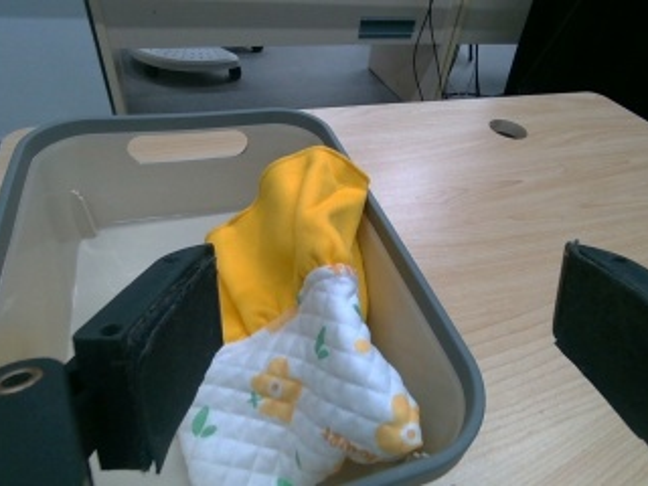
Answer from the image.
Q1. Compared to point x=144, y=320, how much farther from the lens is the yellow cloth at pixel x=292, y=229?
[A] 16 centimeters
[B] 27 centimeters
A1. A

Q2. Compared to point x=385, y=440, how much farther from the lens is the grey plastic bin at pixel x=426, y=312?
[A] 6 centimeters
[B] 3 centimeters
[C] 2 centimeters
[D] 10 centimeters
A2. B

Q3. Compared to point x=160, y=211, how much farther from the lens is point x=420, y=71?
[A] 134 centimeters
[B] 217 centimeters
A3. A

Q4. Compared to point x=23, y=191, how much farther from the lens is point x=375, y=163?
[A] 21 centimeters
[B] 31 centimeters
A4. A

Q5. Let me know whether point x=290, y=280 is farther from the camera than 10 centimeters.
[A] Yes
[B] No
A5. A

